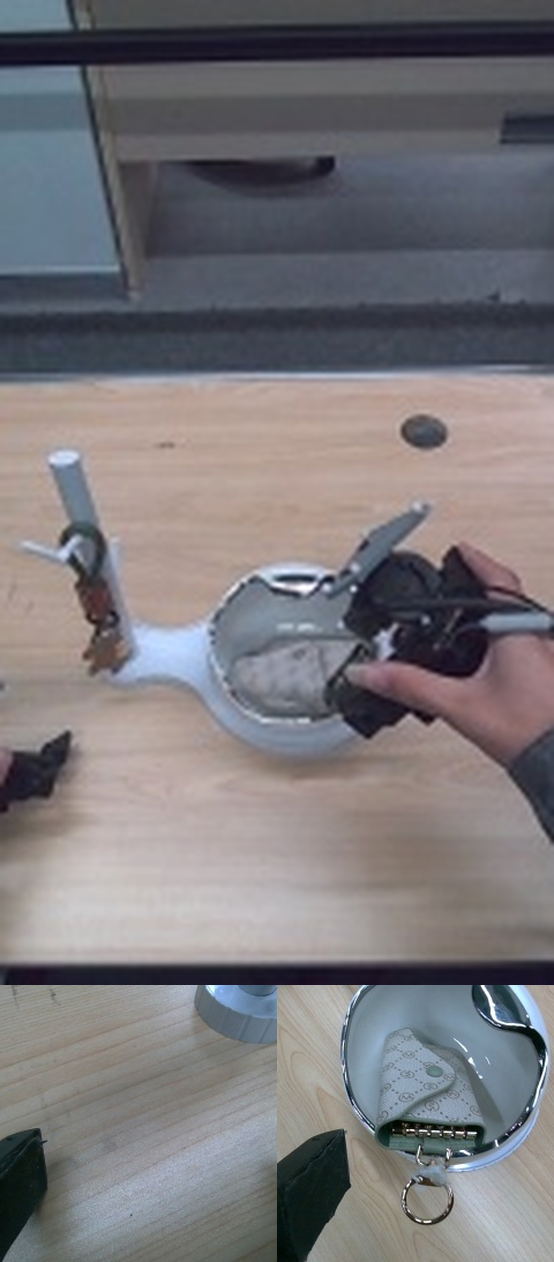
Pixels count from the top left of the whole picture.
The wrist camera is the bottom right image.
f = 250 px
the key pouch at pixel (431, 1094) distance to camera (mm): 141
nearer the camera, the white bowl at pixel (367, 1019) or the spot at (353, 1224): white bowl at pixel (367, 1019)
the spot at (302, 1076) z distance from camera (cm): 23.8
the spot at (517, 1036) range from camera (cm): 13.2
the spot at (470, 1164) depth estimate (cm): 20.9
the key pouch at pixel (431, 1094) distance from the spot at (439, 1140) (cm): 2.6
